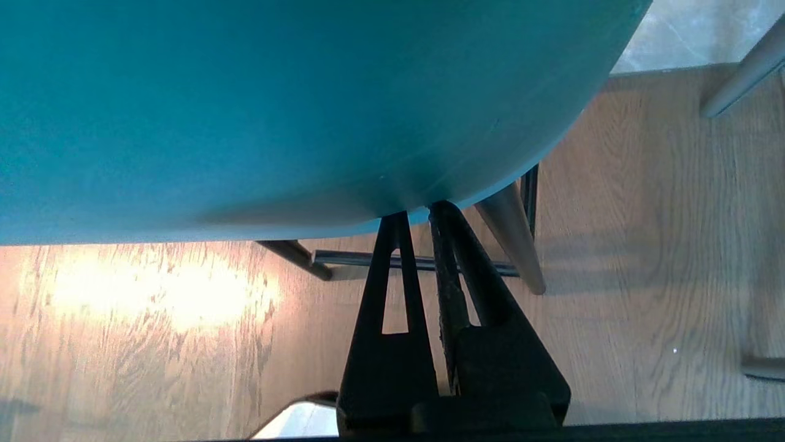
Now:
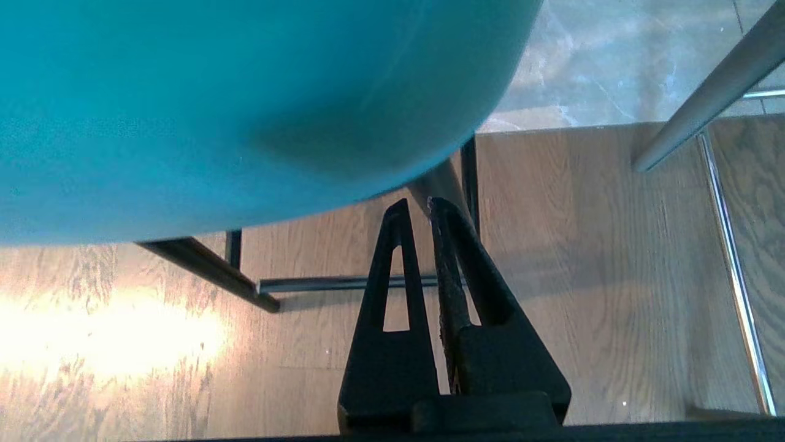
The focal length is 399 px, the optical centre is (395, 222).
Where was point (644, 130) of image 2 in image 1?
[717, 72]
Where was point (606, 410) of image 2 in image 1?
[655, 355]
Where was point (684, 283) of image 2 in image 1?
[750, 232]
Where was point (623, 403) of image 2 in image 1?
[674, 349]
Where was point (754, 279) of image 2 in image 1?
out of view
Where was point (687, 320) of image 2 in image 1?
[752, 270]
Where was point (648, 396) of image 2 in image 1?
[702, 344]
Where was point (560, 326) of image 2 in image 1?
[612, 273]
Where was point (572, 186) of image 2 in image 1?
[632, 133]
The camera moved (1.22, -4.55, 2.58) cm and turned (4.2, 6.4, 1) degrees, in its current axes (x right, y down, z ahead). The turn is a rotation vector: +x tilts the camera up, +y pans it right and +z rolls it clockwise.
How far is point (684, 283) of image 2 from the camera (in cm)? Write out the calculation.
Same point in image 1: (750, 232)
Lens distortion: small
Without the rotation = (750, 232) rotated by (-4.2, -6.4, -1) degrees = (679, 254)
Parallax in y = 254 - 283 = -29 px
Pixels from centre = 254 - 222 = 32 px
Depth = (focal length * move down - pixels from centre * move ahead) / parallax = (399 * (-4.55) - 32 * 2.58) / (-29) = (-1815.45 - 82.56) / (-29) = -1898.01 / (-29) = 65.4 cm
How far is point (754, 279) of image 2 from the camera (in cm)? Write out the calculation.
Same point in image 1: out of view, so can't triangulate
Depth ≈ 62.5 cm
